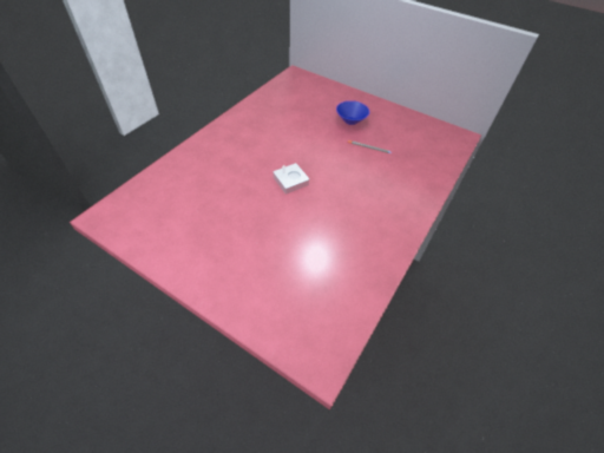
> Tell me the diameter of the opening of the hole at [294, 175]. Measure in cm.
About 3 cm
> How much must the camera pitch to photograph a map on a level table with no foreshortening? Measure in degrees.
About 39 degrees
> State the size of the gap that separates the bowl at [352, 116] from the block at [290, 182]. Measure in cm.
About 24 cm
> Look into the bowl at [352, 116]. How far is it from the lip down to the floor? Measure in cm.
About 4 cm
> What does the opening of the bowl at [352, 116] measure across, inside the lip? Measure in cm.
About 10 cm
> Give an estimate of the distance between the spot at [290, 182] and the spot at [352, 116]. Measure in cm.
About 38 cm
